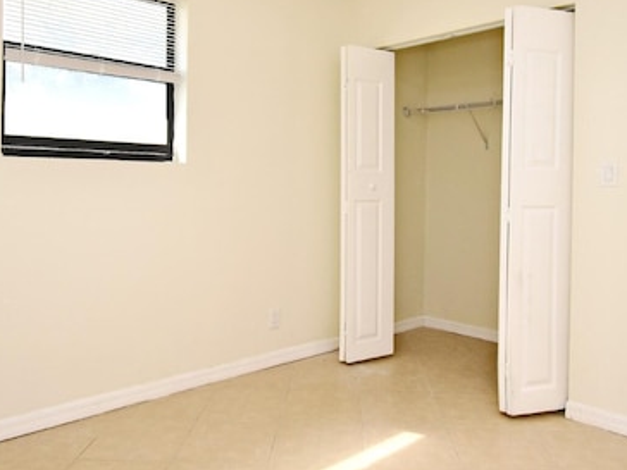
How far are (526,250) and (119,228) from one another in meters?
2.09

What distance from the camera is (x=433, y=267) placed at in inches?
181

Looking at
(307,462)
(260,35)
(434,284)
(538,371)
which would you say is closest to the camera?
(307,462)

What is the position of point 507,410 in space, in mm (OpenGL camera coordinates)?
(980, -882, -2839)

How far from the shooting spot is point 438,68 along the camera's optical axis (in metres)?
4.44

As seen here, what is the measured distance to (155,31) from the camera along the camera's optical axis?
307 centimetres

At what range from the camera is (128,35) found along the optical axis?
9.72ft

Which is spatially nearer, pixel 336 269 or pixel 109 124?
pixel 109 124

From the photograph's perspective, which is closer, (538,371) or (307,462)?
(307,462)

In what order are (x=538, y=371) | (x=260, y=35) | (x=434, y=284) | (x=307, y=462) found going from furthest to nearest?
(x=434, y=284)
(x=260, y=35)
(x=538, y=371)
(x=307, y=462)

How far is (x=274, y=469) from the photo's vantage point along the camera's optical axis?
2336 millimetres

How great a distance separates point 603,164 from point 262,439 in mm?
2089

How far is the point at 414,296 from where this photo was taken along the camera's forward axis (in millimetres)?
4608

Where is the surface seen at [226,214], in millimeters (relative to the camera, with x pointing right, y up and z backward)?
(-517, 128, -3360)

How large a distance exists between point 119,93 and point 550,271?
245 centimetres

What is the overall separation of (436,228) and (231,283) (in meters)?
1.94

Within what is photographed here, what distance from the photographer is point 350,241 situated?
3.63 metres

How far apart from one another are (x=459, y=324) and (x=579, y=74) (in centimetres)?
231

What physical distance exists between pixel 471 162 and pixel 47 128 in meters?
2.98

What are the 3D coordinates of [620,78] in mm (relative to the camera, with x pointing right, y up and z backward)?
(1483, 756, -2599)

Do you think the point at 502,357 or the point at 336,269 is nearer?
the point at 502,357

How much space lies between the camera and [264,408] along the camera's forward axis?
2.96 m

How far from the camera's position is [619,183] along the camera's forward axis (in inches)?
104
